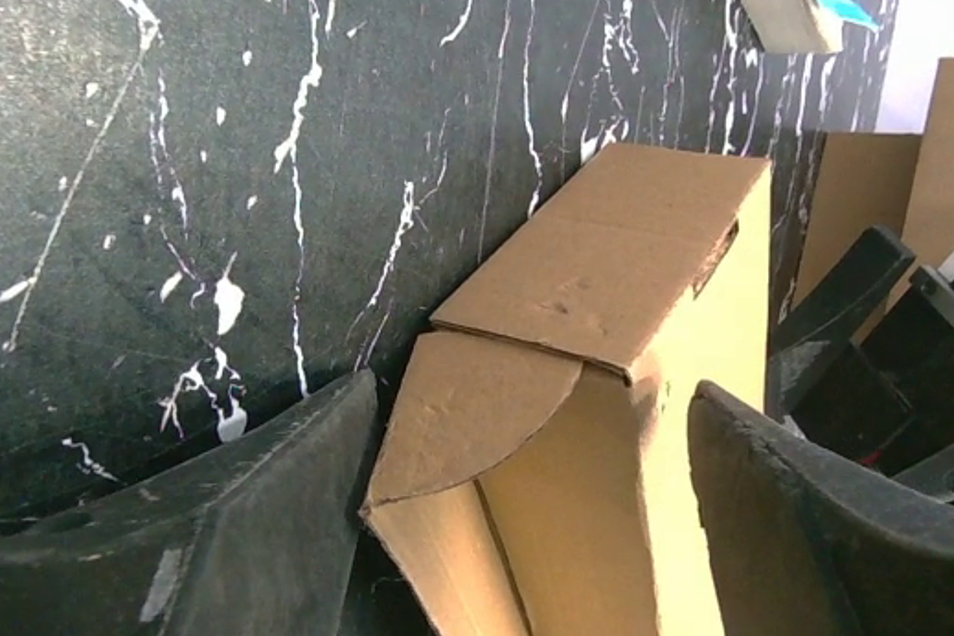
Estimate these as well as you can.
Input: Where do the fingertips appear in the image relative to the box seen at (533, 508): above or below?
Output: Above.
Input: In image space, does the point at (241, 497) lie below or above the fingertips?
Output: Below.
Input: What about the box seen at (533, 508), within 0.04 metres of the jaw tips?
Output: No.
